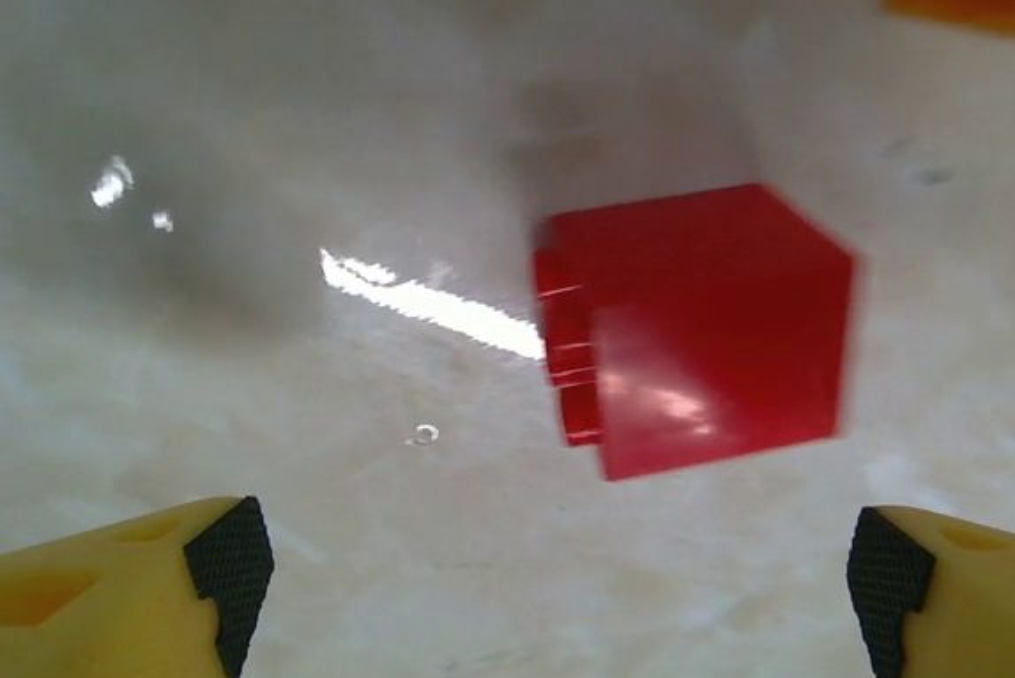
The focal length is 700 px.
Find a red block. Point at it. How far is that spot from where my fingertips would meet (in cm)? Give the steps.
Where the fingertips would meet: at (560, 536), depth ~ 9.4 cm
Red block: at (697, 307), depth ~ 9.3 cm
Ahead = object depth - fingertip depth = 9.3 - 9.4 = -0.1 cm
Right of the fingertips ~ 1.8 cm
Down from the fingertips ~ -3.1 cm
Straight-line distance = sqrt(ahead**2 + right**2 + down**2) = sqrt((-0.1)**2 + 1.8**2 + (-3.1)**2) = 3.6 cm
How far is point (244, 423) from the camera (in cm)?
12.7
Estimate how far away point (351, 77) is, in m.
0.103
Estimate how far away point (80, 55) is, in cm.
9.6
